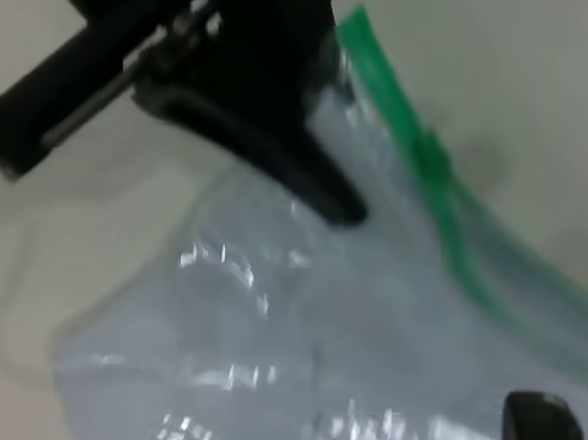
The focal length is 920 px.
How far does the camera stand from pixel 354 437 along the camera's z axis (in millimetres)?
338

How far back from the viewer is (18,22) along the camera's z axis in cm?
50.8

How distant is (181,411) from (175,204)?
3.86 inches

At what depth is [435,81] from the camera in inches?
16.38

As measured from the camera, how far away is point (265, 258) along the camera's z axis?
0.39 meters

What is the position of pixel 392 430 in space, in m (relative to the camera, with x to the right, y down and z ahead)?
(0.036, 0.076, 0.336)

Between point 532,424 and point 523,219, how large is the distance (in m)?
0.26

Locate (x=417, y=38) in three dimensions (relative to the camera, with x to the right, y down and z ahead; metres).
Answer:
(0.058, -0.086, 0.432)

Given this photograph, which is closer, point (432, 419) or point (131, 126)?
point (432, 419)

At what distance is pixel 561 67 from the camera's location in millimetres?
400

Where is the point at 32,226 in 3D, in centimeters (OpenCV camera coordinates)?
(-11.9, 0.3, 43.1)

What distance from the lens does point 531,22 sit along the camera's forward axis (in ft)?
1.38

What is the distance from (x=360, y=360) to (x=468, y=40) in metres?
0.16

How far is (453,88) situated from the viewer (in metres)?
0.41

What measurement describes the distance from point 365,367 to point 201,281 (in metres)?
0.08

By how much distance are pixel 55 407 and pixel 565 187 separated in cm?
22.3

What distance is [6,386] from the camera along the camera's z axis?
39.1cm

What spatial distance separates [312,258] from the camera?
38.2 centimetres

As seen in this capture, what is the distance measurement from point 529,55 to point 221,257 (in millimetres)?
164
